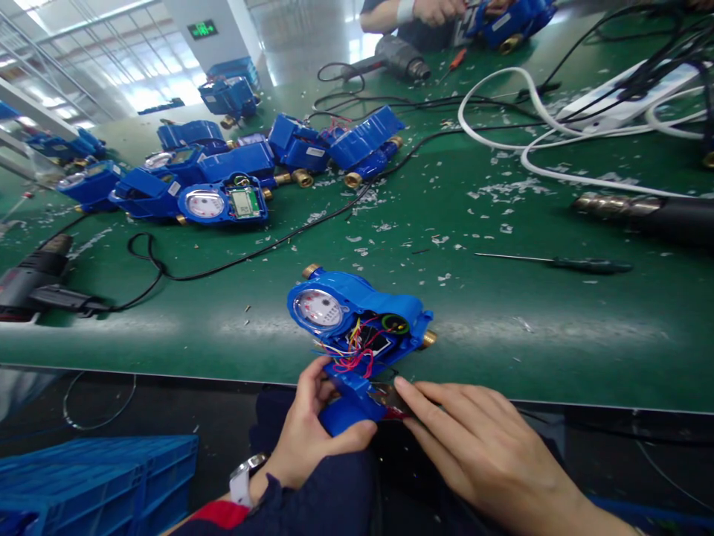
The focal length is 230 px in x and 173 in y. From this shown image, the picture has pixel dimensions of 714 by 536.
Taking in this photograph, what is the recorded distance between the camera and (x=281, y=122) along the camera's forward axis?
0.396 meters

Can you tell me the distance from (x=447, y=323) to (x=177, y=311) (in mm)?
415

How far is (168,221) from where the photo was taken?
467 mm

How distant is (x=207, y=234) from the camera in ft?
1.421

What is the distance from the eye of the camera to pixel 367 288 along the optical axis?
0.264 meters

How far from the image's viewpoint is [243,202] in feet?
1.214

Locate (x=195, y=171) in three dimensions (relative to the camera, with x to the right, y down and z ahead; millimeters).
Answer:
(-334, -269, 436)

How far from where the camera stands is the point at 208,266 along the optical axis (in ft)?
1.287

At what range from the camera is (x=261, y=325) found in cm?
32.6

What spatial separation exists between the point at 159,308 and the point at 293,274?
25.2cm

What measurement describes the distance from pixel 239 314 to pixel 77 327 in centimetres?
33.0

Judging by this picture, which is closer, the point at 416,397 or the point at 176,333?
the point at 416,397

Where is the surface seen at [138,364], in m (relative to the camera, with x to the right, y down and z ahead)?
(-0.332, 0.198, 0.299)

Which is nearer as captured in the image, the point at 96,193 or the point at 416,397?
the point at 416,397

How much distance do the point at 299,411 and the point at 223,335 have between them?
7.41 inches

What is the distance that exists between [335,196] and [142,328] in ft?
1.543

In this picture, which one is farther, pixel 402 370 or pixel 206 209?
pixel 206 209

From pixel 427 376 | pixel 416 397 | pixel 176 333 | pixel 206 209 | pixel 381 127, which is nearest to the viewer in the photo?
pixel 416 397

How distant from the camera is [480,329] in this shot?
1.031ft

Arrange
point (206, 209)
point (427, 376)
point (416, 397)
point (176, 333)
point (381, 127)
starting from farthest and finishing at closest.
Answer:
1. point (381, 127)
2. point (206, 209)
3. point (176, 333)
4. point (427, 376)
5. point (416, 397)

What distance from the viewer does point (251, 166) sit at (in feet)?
1.358

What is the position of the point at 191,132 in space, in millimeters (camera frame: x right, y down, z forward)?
(-378, -416, 483)

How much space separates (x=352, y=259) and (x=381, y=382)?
229 millimetres
